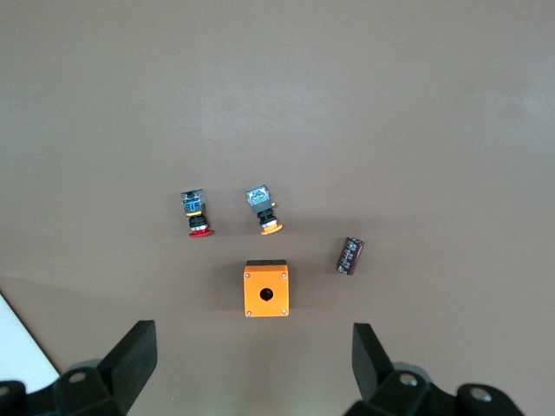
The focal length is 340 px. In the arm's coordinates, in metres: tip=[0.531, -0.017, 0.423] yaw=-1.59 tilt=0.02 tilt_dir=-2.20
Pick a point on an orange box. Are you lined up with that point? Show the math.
Orange box: at (264, 276)
Where the gripper would land: (266, 214)
Error right in the picture ~ -0.004 m
Error up in the picture ~ -0.097 m
Picture right, in the arm's axes = (cos(yaw), sin(yaw)) = (cos(-1.59), sin(-1.59)) = (-0.019, -1.000)
Picture up, in the arm's axes = (-sin(yaw), cos(yaw)) = (1.000, -0.019)
Move = error right * picture right + error up * picture up = -0.004 * (-0.019, -1.000) + (-0.097) * (1.000, -0.019) = (-0.097, 0.006) m
New position = tip + move = (0.531, -0.017) + (-0.097, 0.006) = (0.434, -0.011) m
Distance to move = sqrt((-0.097)**2 + 0.006**2) = 0.097 m
Lined up (within 0.02 m)? 0.097 >= 0.02, so no
